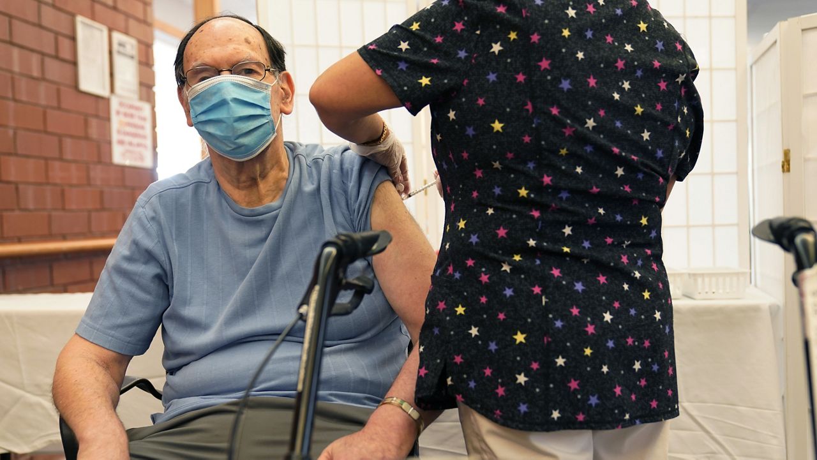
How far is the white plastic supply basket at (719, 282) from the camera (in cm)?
179.4
